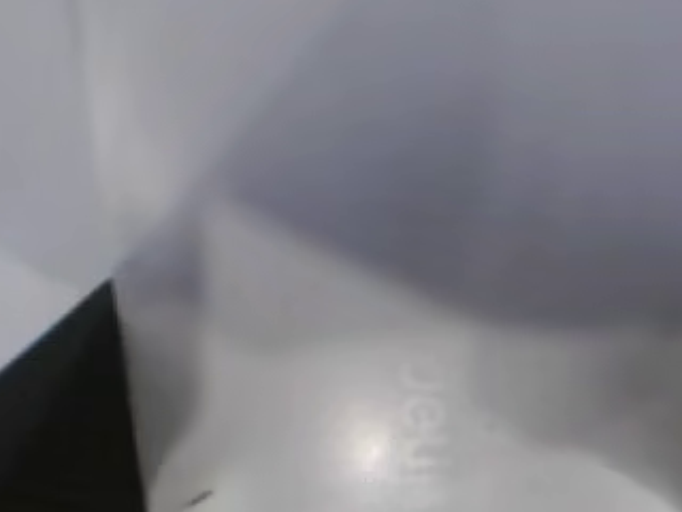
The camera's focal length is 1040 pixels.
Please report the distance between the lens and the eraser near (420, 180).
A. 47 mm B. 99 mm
B
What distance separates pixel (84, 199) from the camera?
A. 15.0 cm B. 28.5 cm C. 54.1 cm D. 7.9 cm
A
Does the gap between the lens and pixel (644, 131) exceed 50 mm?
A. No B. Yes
B
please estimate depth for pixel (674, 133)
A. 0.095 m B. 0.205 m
A
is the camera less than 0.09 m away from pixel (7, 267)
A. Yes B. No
B
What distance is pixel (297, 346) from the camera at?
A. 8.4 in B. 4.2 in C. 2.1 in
B
